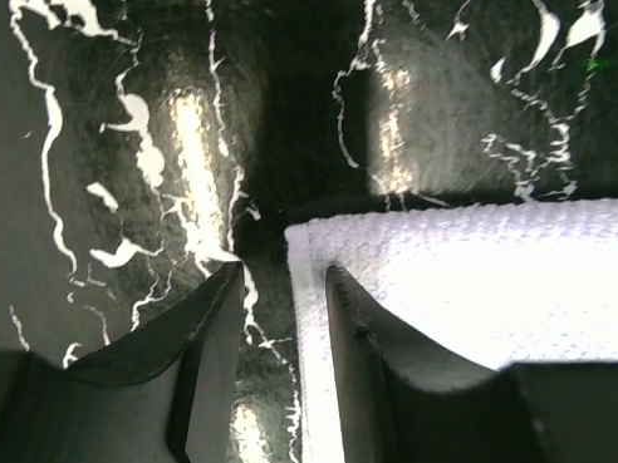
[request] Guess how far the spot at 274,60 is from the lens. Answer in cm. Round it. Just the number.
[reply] 13
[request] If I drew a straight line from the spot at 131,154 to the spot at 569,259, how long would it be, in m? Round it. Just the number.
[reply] 0.14
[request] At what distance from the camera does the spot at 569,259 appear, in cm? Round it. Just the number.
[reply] 15
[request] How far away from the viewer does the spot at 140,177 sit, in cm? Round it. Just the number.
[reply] 15
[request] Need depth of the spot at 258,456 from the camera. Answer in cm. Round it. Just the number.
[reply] 19
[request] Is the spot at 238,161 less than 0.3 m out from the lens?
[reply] yes
